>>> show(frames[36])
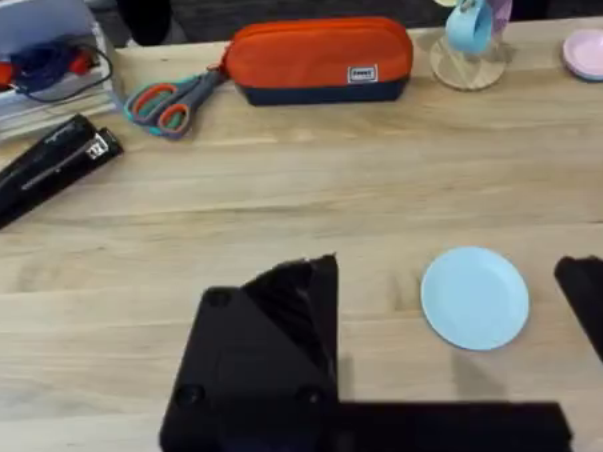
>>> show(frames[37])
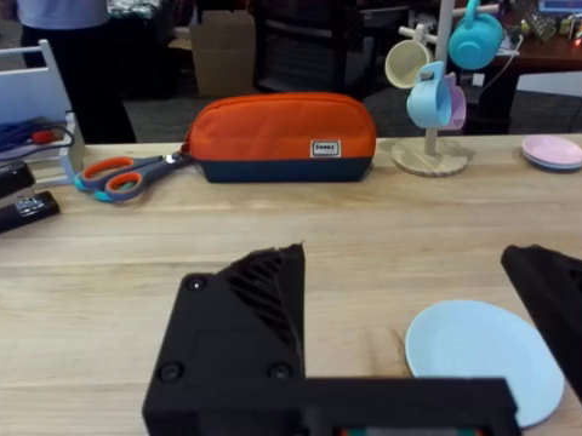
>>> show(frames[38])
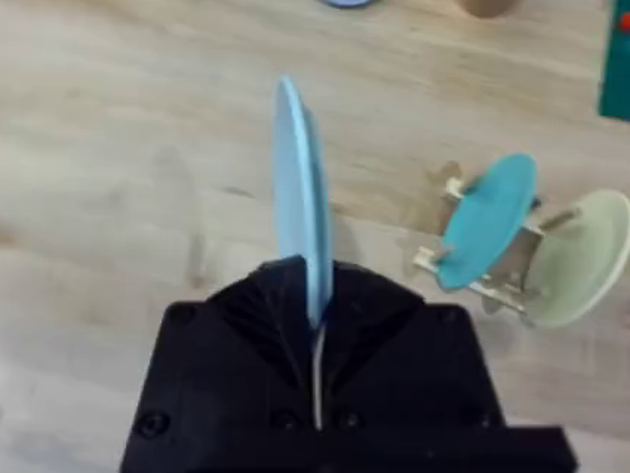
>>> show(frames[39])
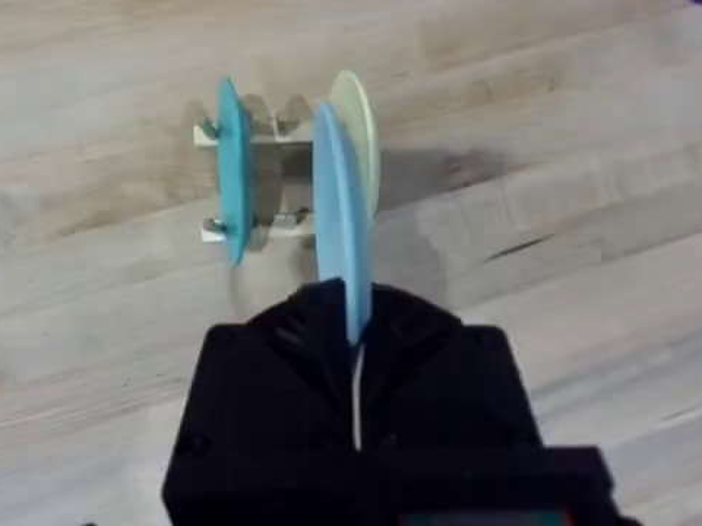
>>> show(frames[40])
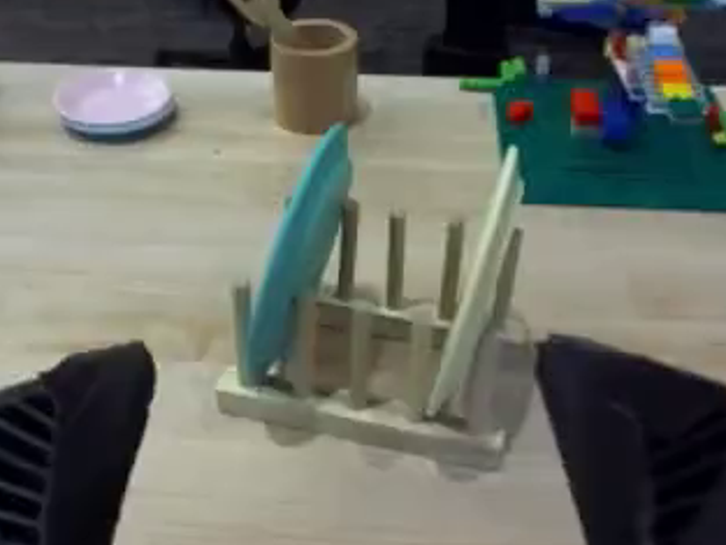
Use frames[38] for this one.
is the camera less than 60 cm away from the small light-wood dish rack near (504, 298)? Yes.
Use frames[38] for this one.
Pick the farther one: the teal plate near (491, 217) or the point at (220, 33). The point at (220, 33).
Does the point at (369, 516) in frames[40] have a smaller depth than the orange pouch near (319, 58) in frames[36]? Yes.
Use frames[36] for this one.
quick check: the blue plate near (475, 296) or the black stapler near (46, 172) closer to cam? The blue plate.
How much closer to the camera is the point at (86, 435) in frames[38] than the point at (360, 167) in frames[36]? 16.7 cm.
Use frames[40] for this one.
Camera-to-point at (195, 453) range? Around 35.9 cm.
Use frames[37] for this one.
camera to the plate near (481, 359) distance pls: Around 33.7 cm.
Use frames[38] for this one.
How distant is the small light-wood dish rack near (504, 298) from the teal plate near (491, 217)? Around 9.0 cm.
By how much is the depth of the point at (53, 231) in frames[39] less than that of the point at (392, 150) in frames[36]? 22.5 cm.
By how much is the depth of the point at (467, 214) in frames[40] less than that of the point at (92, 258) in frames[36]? 8.9 cm.
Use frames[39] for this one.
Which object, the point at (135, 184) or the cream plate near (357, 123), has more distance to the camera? The point at (135, 184).
